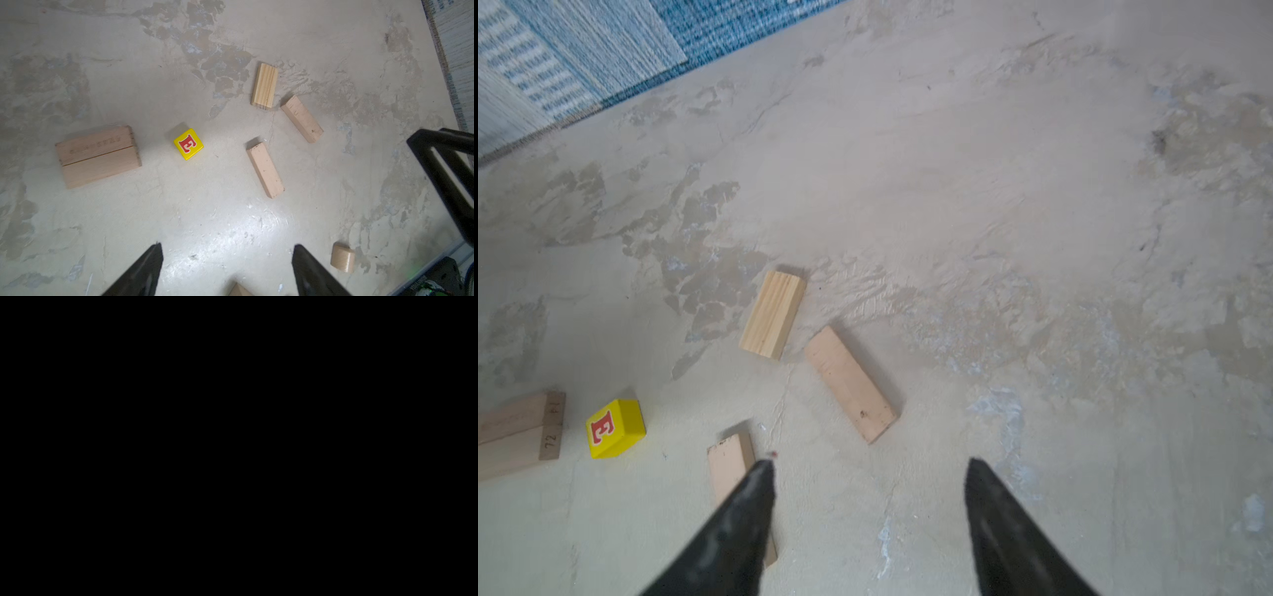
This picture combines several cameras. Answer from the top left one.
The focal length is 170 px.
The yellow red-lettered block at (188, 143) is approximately 30 millimetres in width.
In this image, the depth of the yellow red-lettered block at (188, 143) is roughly 212 millimetres.
